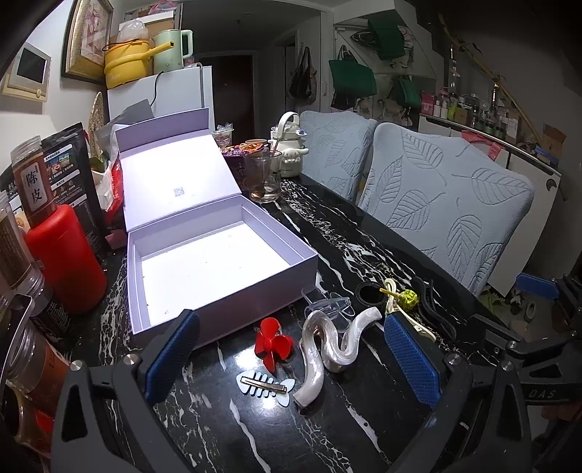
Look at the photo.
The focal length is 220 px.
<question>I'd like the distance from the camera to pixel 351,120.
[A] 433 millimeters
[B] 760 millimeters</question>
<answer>B</answer>
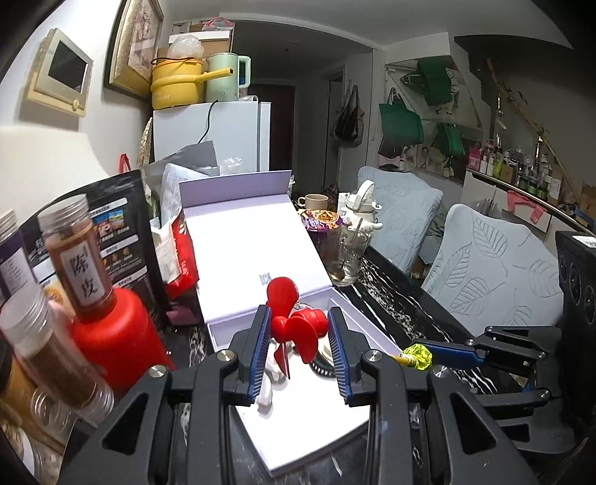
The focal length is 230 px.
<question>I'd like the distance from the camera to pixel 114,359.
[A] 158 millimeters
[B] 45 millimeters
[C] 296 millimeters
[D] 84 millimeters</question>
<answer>A</answer>
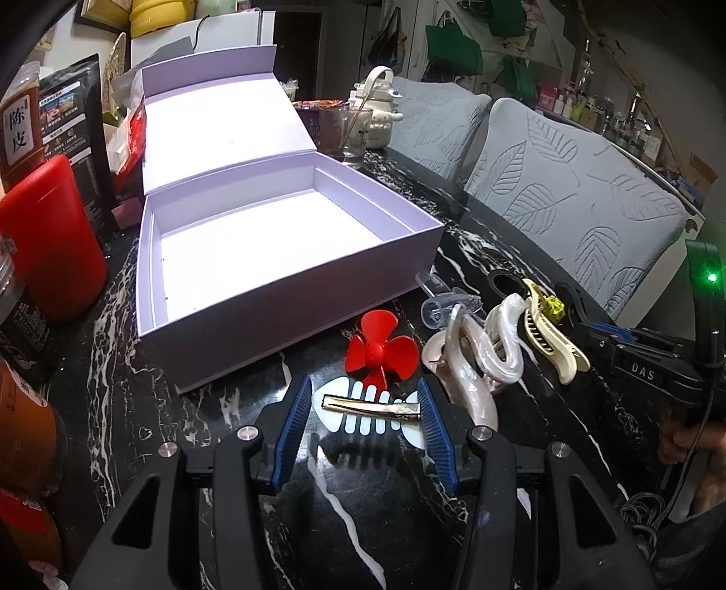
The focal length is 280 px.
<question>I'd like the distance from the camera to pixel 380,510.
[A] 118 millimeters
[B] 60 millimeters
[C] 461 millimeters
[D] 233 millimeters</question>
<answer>A</answer>
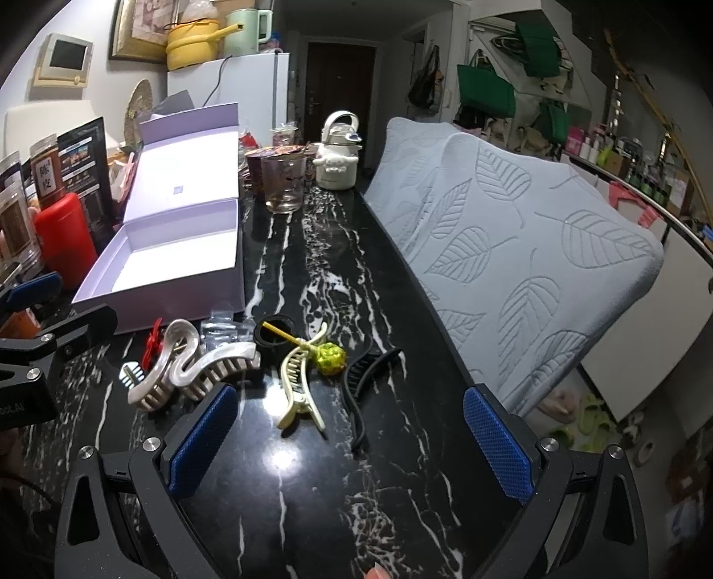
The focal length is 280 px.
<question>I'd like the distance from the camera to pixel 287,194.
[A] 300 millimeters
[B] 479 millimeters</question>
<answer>B</answer>
